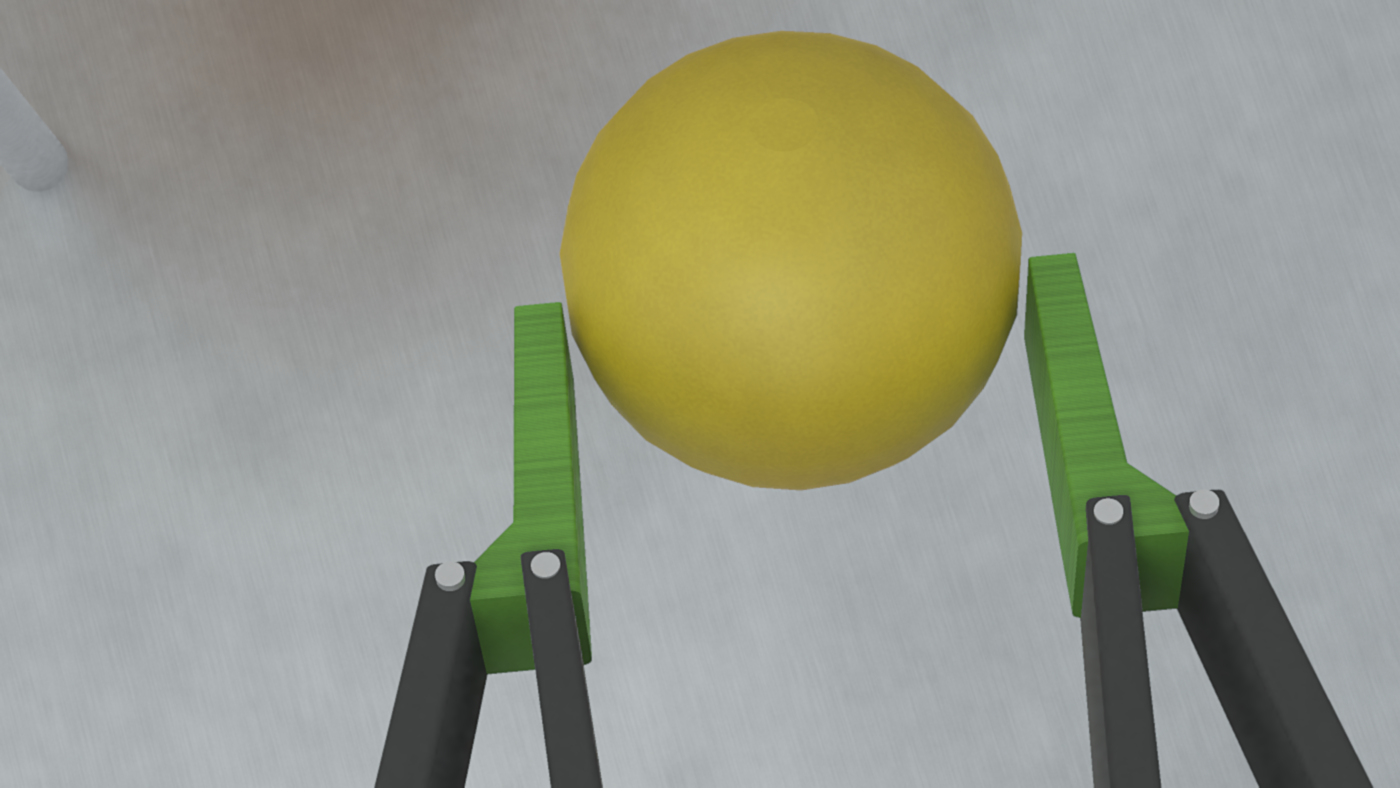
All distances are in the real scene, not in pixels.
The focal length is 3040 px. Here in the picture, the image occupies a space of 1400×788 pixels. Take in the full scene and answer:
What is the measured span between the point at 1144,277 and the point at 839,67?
0.944 meters

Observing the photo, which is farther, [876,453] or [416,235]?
[416,235]

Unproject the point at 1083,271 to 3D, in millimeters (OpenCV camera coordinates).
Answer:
(180, -57, 1423)

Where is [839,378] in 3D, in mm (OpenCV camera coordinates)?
(22, -2, 484)

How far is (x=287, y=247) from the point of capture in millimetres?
1436

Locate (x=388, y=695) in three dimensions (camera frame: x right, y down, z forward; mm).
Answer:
(-143, 138, 1390)

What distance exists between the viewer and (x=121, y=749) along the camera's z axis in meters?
1.388

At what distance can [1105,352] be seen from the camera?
1.415 meters

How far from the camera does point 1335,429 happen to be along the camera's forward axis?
4.606ft

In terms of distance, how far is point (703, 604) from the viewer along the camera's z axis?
1.395m

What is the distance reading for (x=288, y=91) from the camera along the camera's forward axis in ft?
4.765

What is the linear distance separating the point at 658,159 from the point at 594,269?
0.070 ft

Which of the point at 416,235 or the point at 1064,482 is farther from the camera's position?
the point at 416,235

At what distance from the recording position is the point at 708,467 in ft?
1.665

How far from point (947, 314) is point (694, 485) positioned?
0.921m

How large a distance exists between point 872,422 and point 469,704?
0.259ft

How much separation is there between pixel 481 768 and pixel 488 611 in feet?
3.008

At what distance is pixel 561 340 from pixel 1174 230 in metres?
0.959

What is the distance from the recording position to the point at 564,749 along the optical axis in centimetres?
45.5

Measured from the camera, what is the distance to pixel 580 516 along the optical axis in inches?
19.65

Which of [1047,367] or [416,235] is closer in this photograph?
[1047,367]
